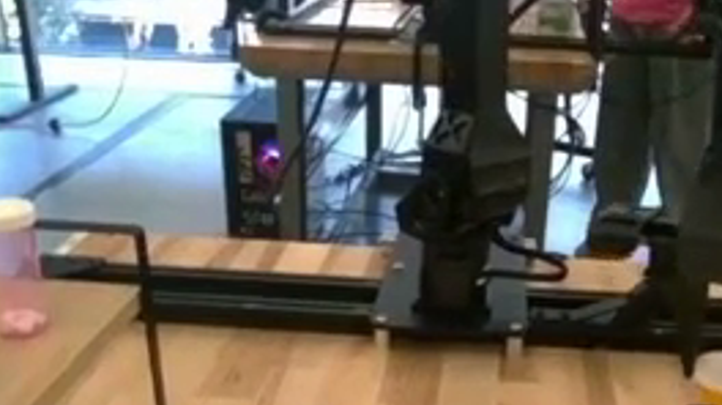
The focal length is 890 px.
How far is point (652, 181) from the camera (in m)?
2.408
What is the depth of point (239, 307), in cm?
75.3
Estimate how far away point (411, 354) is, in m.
0.718
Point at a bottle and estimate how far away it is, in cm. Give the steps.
Location: (6, 217)
Opposite edges: (0, 201), (22, 336)
Size in the image = sqrt((22 - 0)**2 + (336 - 201)**2) = 137 px
True size ~ 6.4 cm
Distance = focal length * true size / size in the image = 890 * 6.4 / 137 = 41.6 cm
